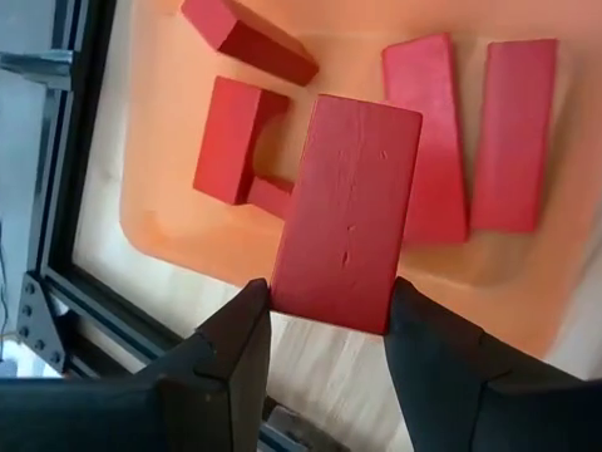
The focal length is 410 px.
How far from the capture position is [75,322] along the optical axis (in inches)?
12.27

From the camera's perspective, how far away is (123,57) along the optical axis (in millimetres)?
271

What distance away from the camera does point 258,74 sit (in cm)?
22.6

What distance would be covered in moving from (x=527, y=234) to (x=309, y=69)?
12.9 cm

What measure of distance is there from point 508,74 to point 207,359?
0.160 meters

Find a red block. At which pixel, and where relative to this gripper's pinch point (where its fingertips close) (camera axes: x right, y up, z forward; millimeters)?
(346, 214), offset (4, 23, -9)

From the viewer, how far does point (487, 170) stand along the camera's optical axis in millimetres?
171

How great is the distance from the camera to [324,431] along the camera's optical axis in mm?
243

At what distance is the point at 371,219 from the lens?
0.328 ft

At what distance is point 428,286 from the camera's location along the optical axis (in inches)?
7.95

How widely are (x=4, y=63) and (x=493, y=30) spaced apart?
310 millimetres

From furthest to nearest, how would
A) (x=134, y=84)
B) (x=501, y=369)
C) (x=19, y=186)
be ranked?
(x=19, y=186), (x=134, y=84), (x=501, y=369)

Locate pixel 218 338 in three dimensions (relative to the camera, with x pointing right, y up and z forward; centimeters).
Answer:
(-1.4, -2.0, 7.1)

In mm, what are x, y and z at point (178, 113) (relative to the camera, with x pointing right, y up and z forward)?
(-78, 72, 257)

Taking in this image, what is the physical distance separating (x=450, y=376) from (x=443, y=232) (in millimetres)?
121

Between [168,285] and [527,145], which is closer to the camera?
[527,145]

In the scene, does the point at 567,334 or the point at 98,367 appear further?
the point at 98,367

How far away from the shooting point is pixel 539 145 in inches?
6.38
